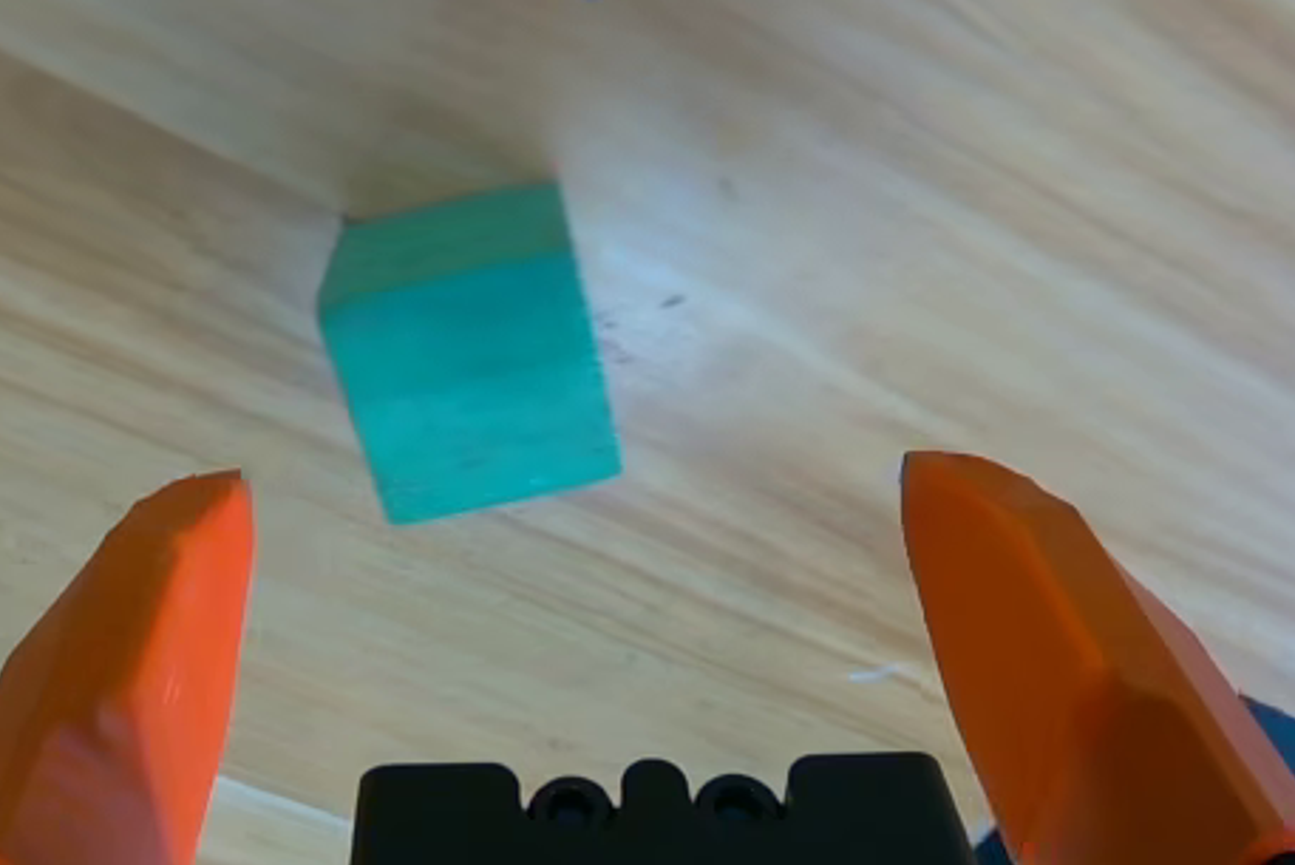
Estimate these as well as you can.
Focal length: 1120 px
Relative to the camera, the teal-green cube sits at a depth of 16.6 cm.
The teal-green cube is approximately 3.9 cm in width.
